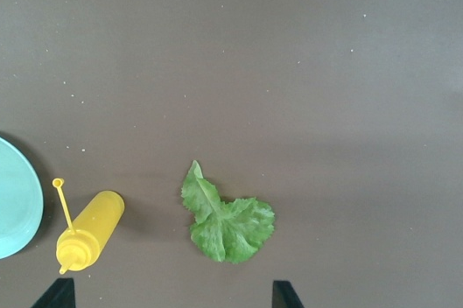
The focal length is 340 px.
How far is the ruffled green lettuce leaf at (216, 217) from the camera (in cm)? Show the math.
Physical size ≈ 14.5 cm
Edge pixels: (181, 196), (262, 244)
Size in the image = √((262 - 181)² + (244 - 196)²) = 94 px
Distance from the camera = focal length × physical size / size in the image = 340 × 14.5 / 94 = 52.4 cm
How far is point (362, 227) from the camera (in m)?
0.514
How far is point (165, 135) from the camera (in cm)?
48.0
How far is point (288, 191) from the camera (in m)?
0.500
